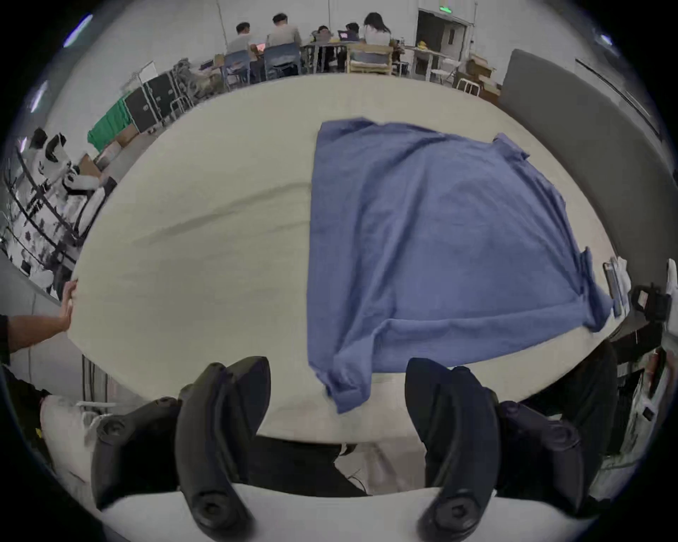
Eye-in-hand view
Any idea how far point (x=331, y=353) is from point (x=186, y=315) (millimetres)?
Estimated: 202 mm.

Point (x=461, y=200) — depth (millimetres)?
289 mm.

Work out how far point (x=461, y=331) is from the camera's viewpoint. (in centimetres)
The camera is 20.9 cm from point (x=461, y=331).

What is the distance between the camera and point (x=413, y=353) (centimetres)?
Estimated at 20.6 cm.

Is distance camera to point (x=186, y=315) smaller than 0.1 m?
No.

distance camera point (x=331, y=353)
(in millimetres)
205 mm.

